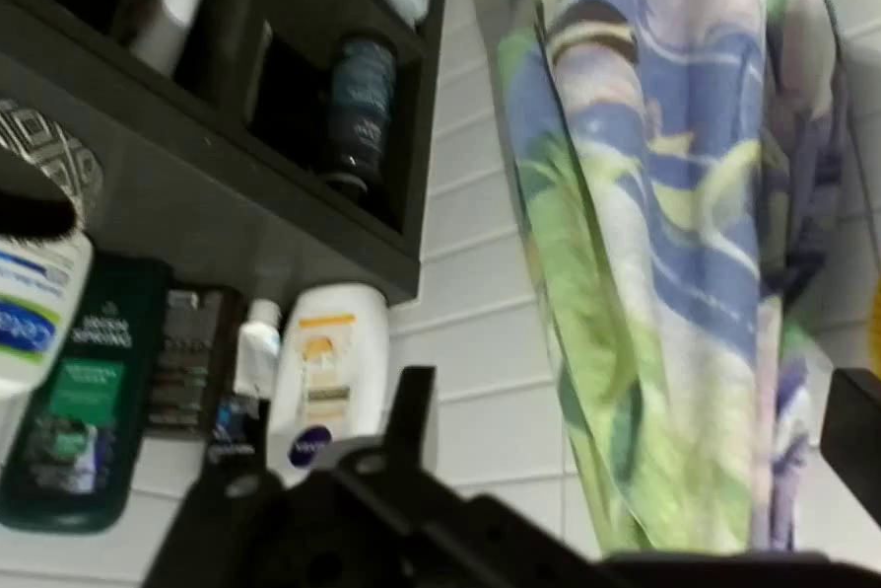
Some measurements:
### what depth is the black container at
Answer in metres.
0.639

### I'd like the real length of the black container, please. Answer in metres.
0.137

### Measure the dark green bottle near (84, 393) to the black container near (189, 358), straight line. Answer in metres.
0.095

